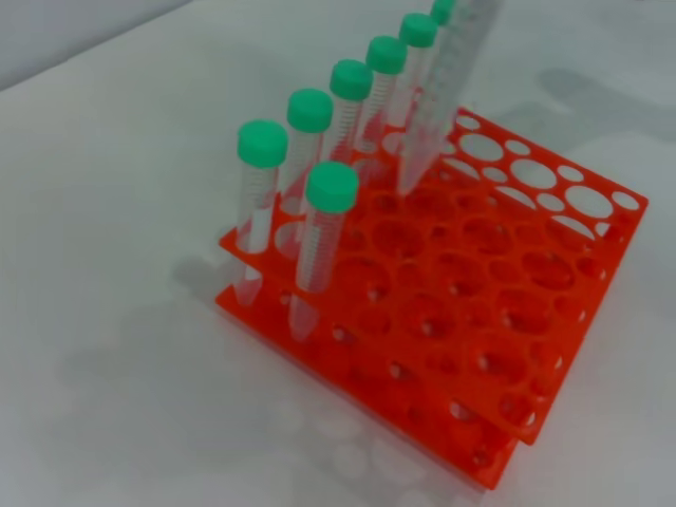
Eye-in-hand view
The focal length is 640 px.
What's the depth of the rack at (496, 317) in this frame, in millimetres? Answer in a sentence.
The depth of the rack at (496, 317) is 314 millimetres.
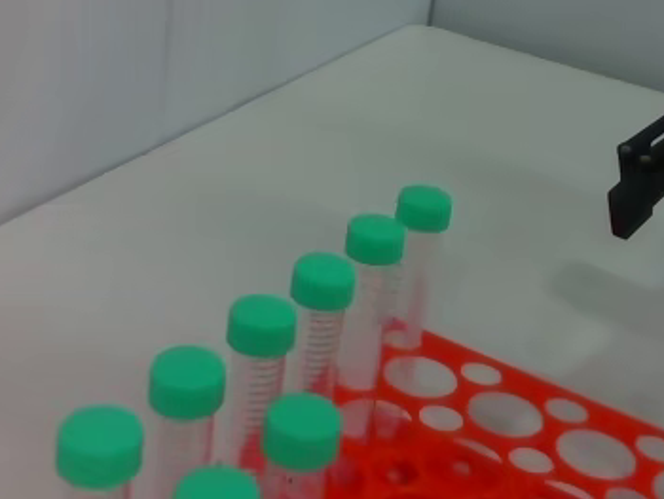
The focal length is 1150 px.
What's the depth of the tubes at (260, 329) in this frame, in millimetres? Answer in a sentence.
The depth of the tubes at (260, 329) is 339 millimetres.
